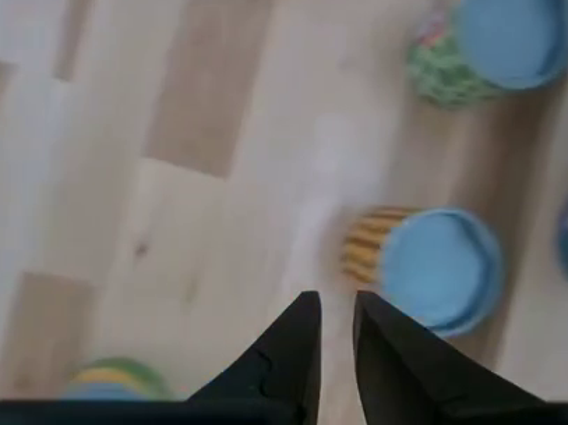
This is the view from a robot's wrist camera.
How far does the yellow striped can at (437, 266) lie from the point of view of this shot? 224 millimeters
Could you tell me how far to the left or right the yellow striped can at (437, 266) is from the fingers? right by 60 millimeters
